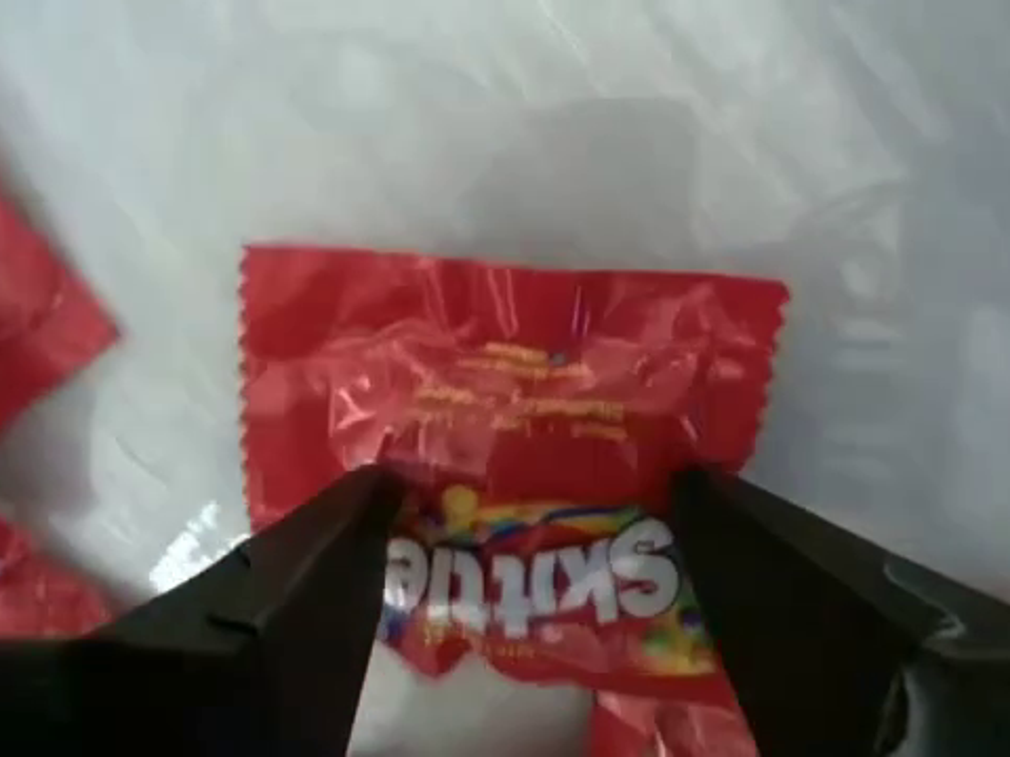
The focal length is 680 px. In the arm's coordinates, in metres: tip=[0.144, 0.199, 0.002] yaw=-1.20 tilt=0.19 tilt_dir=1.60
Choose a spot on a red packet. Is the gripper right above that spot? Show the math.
Red packet: at (531, 385)
Where the gripper would land: (549, 495)
Error right in the picture ≈ -0.003 m
Error up in the picture ≈ 0.019 m
Picture right, in the arm's axes = (cos(yaw), sin(yaw)) = (cos(-1.20), sin(-1.20)) = (0.362, -0.932)
Picture up, in the arm's axes = (-sin(yaw), cos(yaw)) = (0.932, 0.362)
Move = error right × picture right + error up × picture up = -0.003 × (0.362, -0.932) + 0.019 × (0.932, 0.362) = (0.017, 0.010) m
New position = tip + move = (0.144, 0.199) + (0.017, 0.010) = (0.161, 0.209) m
Length of the move = √(0.017² + 0.010²) = 0.01972 m
Lined up (within 0.02 m)? 0.01972 < 0.02, so yes
